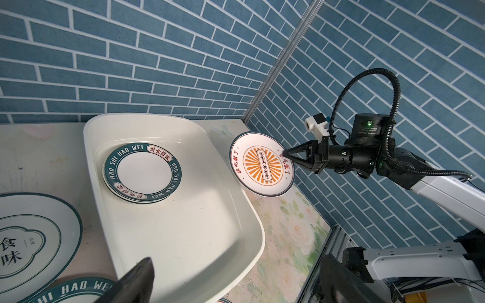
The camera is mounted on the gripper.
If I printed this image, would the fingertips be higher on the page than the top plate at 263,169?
no
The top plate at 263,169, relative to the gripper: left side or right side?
right
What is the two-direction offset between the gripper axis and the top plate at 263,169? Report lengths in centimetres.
7.2 centimetres right and 11.0 centimetres down
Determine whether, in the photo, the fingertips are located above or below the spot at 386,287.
above
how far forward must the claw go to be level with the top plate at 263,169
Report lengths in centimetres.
30.9 centimetres
